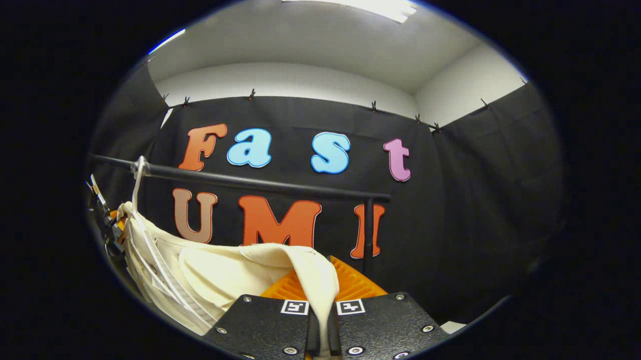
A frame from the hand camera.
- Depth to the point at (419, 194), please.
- Around 82 cm.
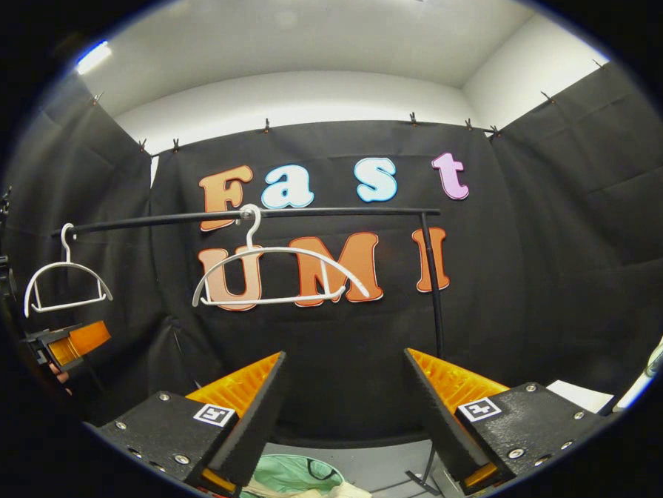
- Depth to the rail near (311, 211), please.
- Around 49 cm.
